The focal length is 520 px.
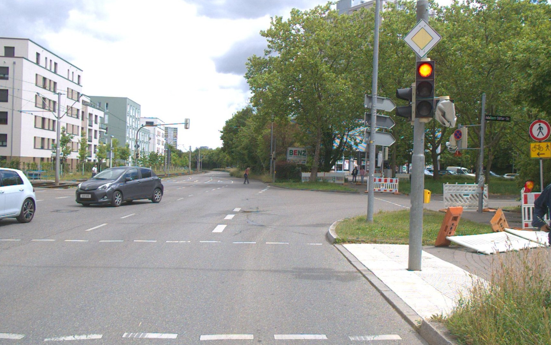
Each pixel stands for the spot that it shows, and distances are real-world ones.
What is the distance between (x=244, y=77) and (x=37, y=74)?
44.1 m

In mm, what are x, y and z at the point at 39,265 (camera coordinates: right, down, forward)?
(-3733, 1396, 8198)

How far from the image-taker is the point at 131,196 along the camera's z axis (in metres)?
20.6

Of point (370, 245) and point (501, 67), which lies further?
point (501, 67)

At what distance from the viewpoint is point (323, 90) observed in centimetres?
4171

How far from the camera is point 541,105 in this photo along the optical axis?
16.3m

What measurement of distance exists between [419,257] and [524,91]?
9.96m

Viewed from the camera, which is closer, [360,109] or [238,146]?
[360,109]

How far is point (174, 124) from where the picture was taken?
172 ft

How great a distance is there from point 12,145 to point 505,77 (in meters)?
63.0

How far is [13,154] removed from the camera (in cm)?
6992

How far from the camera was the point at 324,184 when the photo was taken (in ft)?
145

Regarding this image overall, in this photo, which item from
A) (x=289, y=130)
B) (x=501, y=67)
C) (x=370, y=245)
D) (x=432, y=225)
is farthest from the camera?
(x=289, y=130)

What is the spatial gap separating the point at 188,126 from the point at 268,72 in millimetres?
11096

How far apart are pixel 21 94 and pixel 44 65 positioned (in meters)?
8.86

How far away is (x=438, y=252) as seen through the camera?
33.0 ft

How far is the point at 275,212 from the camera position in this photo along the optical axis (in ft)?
59.3

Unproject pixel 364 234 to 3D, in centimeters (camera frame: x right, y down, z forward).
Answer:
(199, 132, 1158)

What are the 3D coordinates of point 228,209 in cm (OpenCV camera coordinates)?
(-170, 130, 1884)

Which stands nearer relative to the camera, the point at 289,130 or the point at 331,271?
the point at 331,271

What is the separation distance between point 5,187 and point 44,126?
234 ft

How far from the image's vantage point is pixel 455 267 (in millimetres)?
8211

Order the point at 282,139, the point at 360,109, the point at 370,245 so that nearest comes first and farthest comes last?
the point at 370,245
the point at 360,109
the point at 282,139
